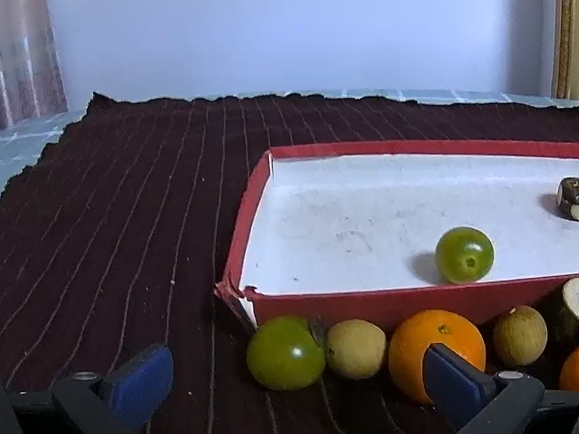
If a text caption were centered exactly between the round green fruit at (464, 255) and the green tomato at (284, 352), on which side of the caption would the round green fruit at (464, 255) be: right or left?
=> right
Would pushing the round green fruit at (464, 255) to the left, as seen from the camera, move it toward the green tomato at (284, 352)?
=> yes
